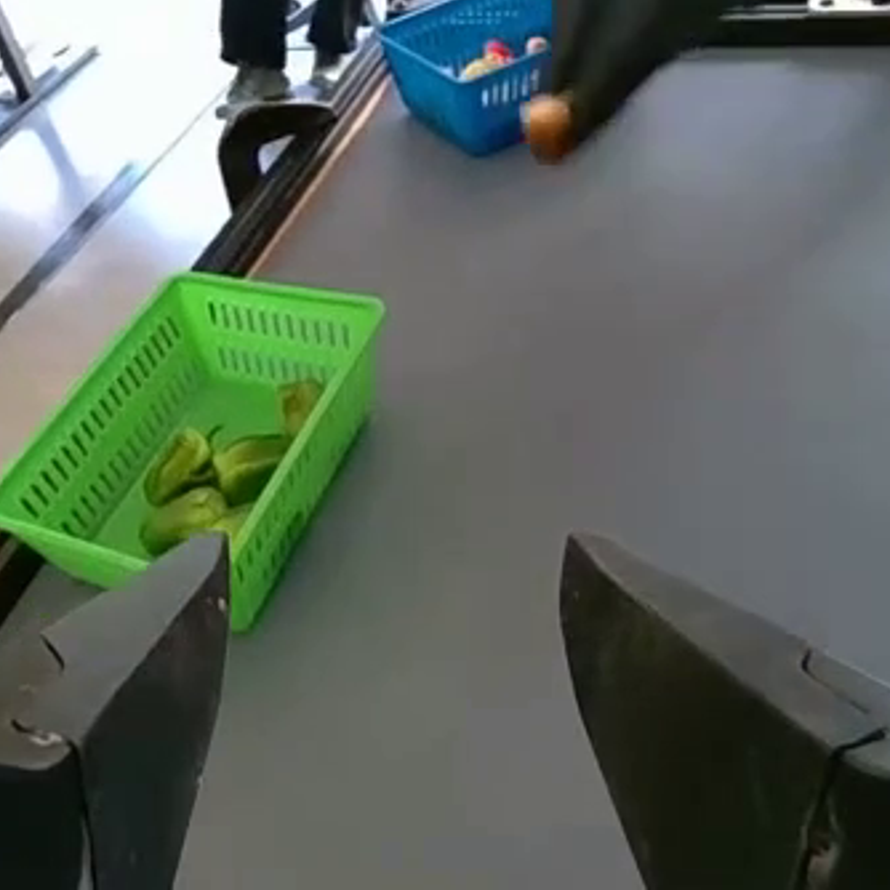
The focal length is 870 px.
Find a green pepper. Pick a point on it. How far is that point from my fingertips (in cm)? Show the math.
Where the fingertips would meet: pixel (405, 570), depth ≈ 11.0 cm
Green pepper: pixel (177, 472), depth ≈ 37.3 cm
Forward = object depth − fingertip depth = 37.3 − 11.0 = 26.3 cm
Right of the fingertips ≈ -7.4 cm
Down from the fingertips ≈ 0.4 cm
Total distance = √(forward² + right² + down²) = √(26.3² + (-7.4)² + 0.4²) = 27.3 cm
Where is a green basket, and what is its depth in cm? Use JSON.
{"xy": [225, 339], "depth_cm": 42.3}
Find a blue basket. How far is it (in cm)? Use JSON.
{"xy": [520, 19], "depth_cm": 61.0}
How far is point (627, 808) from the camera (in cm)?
8.8
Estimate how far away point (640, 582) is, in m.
0.089
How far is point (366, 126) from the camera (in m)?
0.600
